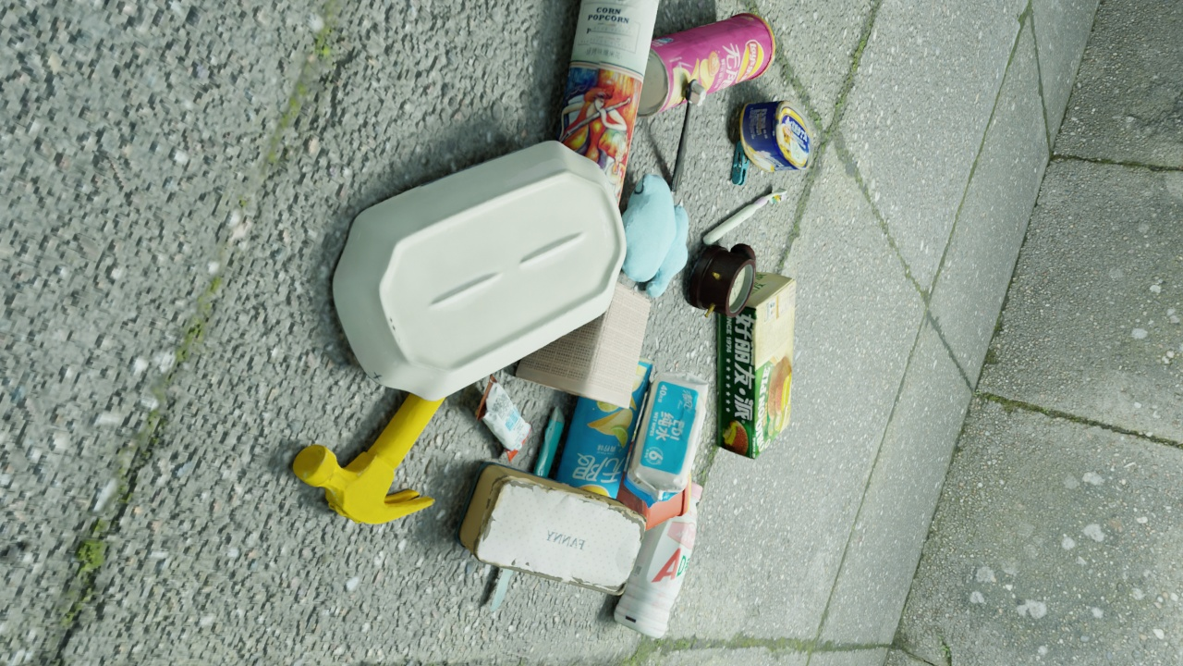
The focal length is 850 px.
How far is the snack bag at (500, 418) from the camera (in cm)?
78.6
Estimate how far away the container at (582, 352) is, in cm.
81.7
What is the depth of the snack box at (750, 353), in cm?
117.6
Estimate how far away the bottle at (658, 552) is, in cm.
108.3
